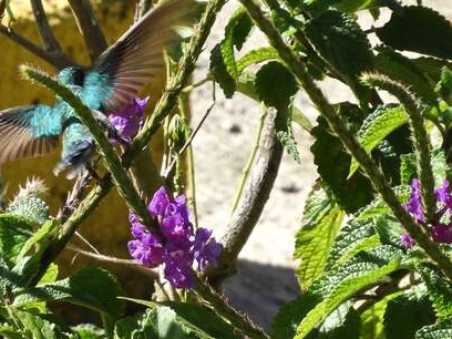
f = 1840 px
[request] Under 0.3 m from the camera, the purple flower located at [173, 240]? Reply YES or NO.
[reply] NO
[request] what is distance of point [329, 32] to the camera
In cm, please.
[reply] Somewhere near 69.9 cm.
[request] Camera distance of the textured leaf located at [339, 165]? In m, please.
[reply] Roughly 0.767 m.
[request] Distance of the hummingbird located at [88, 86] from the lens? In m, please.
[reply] Roughly 0.791 m from the viewpoint.
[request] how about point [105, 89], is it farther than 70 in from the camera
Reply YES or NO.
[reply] NO
